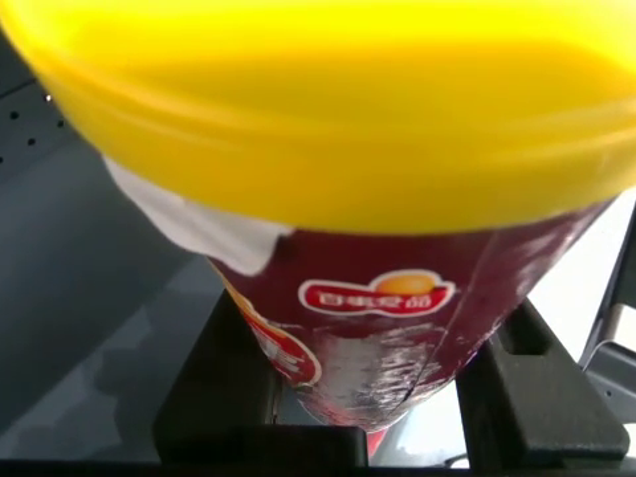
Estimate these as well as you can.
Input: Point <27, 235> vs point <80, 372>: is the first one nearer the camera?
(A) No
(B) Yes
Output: A
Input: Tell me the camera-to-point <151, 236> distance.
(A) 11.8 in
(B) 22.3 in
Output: A
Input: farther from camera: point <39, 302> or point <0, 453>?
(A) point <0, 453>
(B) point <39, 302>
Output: B
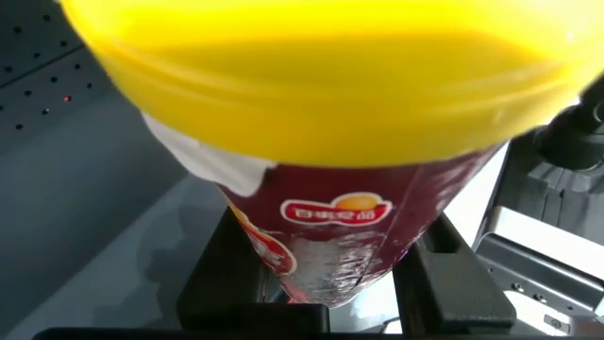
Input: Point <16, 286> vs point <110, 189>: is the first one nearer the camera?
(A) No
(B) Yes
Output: B
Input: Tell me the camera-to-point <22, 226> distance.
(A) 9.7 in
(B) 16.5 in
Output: A
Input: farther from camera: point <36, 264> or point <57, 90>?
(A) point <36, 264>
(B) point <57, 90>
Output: B
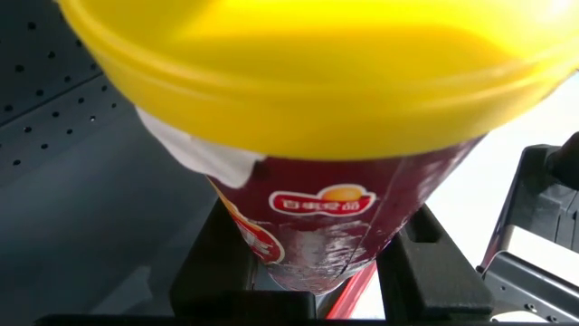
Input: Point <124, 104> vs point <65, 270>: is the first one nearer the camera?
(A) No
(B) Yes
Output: A
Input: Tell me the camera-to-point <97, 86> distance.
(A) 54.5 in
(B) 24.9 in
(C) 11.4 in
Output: C
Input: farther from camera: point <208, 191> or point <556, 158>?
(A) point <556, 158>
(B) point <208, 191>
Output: A
